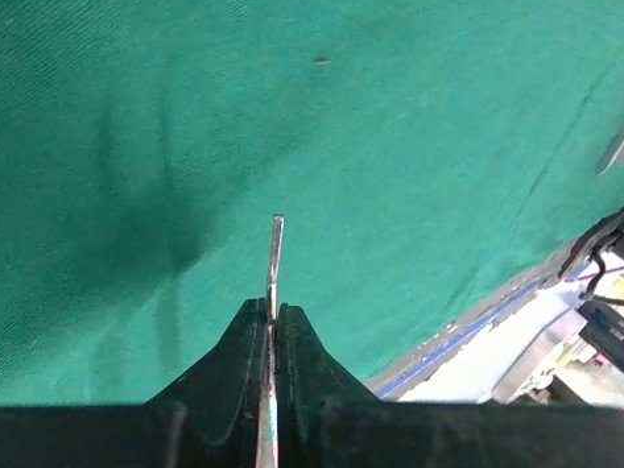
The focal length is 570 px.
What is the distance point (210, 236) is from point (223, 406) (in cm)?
8.8

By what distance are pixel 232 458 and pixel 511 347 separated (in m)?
0.79

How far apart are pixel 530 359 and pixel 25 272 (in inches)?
35.50

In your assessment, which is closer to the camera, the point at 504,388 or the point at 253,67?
the point at 253,67

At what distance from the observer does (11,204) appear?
109mm

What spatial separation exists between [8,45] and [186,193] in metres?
0.06

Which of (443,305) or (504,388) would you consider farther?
(504,388)

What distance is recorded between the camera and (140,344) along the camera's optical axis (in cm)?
17.3

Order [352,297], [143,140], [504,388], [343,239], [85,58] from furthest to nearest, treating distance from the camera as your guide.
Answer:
[504,388]
[352,297]
[343,239]
[143,140]
[85,58]

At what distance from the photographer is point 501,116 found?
0.781 feet

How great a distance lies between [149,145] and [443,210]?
0.569ft

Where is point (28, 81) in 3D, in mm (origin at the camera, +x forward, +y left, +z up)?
(95, 49, 26)

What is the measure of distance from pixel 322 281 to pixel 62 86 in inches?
5.84

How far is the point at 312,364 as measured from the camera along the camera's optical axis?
0.10 m

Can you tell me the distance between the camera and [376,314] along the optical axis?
1.002 feet

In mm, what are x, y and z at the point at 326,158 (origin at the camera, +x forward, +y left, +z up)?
(173, -4, 23)

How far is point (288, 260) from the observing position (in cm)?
20.0

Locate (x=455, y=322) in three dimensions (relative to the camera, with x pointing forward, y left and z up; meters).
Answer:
(0.444, -0.110, -0.068)

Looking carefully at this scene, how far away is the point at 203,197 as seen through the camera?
0.15m

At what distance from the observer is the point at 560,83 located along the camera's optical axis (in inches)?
10.02

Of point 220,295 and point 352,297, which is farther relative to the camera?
point 352,297

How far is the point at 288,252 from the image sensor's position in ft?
0.65

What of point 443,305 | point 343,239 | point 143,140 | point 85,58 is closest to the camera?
point 85,58
